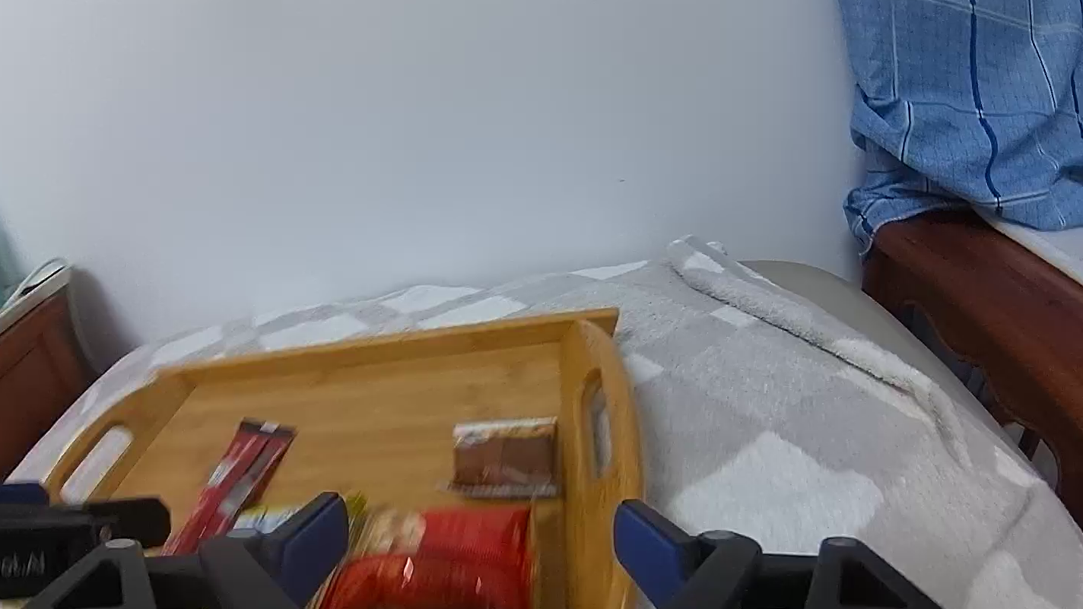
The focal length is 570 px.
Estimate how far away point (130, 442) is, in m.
0.37
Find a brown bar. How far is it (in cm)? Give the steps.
Location: (506, 453)
Endpoints: (452, 458), (557, 458)
Size in pixels = 557 − 452 = 105 px
Real size ≈ 5.2 cm
Depth = focal length × real size / size in pixels = 570 × 5.2 / 105 = 28.2 cm
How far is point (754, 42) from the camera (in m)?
0.44
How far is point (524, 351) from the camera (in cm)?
37.7
